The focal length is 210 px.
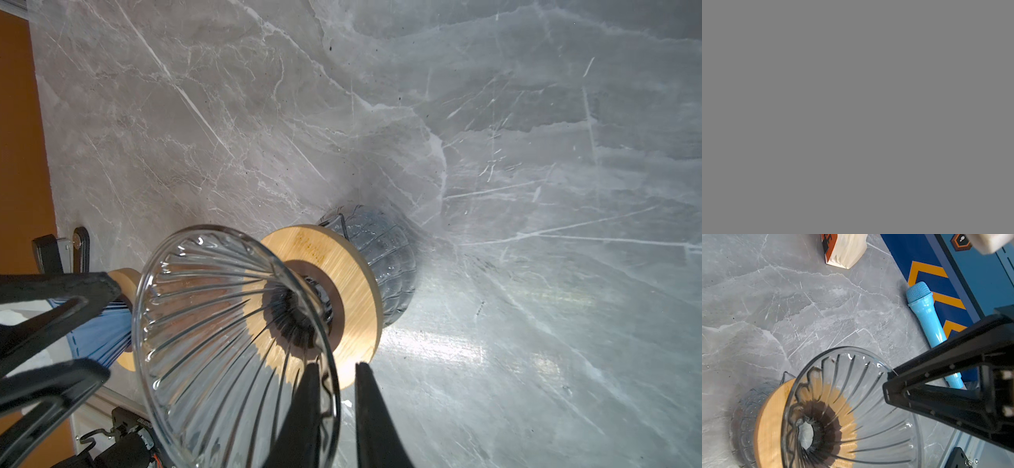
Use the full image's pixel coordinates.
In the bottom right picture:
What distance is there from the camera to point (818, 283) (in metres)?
0.373

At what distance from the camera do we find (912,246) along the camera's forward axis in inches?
23.08

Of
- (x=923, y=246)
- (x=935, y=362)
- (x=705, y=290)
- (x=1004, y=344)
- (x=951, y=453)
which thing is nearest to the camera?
(x=1004, y=344)

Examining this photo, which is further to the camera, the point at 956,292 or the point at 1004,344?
the point at 956,292

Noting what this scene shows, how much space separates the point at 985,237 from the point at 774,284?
0.269 m

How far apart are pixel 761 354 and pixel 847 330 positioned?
16.5 cm

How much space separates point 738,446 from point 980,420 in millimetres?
235

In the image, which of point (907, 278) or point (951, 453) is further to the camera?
point (907, 278)

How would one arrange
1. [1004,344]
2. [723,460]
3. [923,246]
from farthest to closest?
[923,246]
[723,460]
[1004,344]

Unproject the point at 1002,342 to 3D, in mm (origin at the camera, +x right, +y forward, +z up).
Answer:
(71, 132, 3)

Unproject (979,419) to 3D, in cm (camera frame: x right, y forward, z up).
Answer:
(7.3, 15.6, -4.1)

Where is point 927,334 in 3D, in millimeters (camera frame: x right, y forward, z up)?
(145, 529, 32)

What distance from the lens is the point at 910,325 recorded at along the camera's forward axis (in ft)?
1.706

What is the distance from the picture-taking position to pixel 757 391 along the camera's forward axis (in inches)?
10.05

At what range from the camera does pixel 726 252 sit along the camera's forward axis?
27.5 cm

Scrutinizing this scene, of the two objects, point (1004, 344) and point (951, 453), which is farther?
point (951, 453)

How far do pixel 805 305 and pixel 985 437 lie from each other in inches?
10.97

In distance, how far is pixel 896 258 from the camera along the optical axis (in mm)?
618

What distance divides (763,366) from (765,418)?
13.2 centimetres

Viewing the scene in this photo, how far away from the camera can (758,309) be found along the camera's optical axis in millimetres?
285

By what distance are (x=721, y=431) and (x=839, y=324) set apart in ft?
0.802

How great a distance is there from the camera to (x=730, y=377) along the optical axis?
0.776 feet

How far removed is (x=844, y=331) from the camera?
38.6 cm
